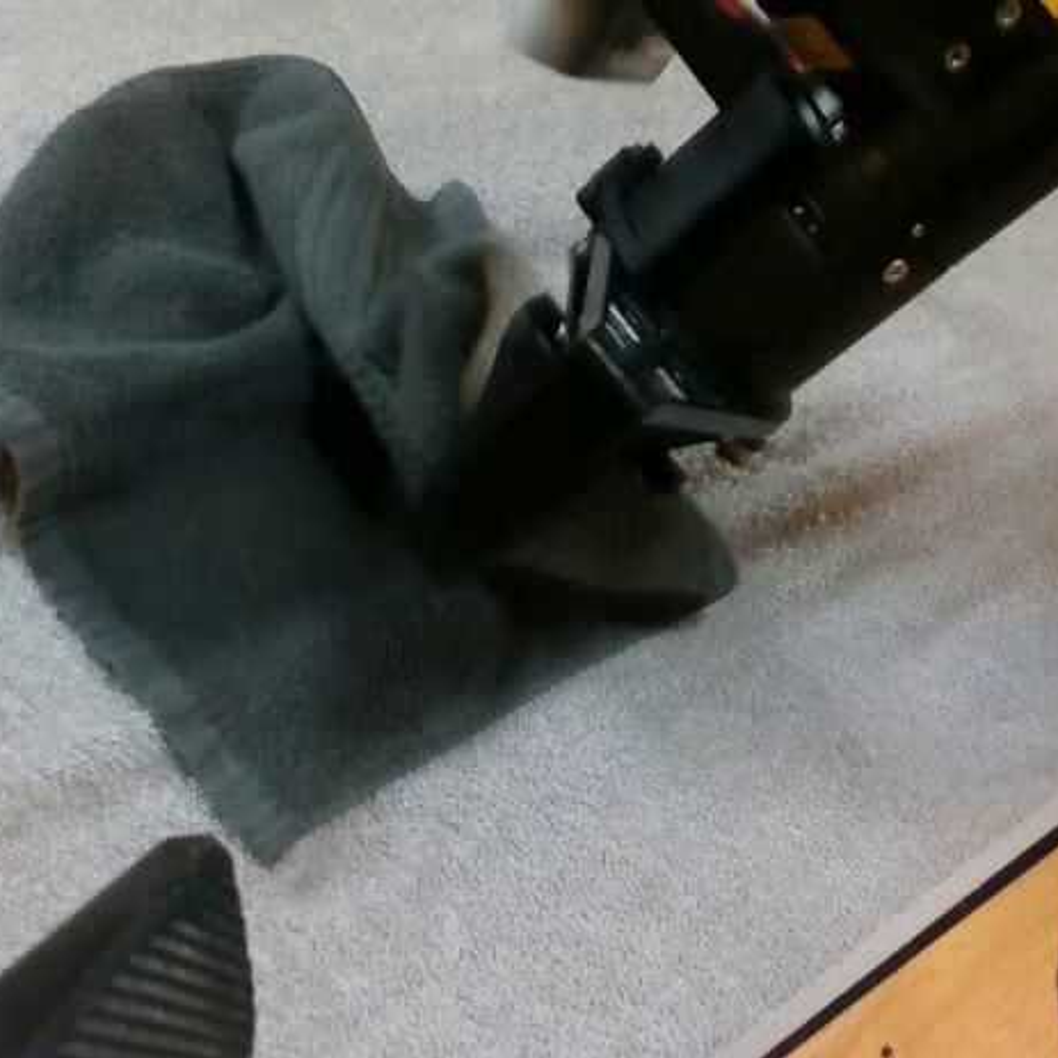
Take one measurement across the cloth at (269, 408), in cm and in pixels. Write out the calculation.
True span: about 21.5 cm
Endpoints: (65, 125), (493, 718)
Span in pixels = sqrt((493 - 65)^2 + (718 - 125)^2) = 731 px
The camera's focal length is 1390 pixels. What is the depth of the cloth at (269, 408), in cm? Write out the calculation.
Distance from the camera = focal length * true span / span in pixels = 1390 * 21.5 / 731 = 40.9 cm
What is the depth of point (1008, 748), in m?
0.457
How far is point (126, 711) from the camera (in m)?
0.366
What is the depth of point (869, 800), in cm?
42.7
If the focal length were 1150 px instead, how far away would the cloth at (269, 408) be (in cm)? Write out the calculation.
Distance from the camera = focal length * true span / span in pixels = 1150 * 21.5 / 731 = 33.8 cm
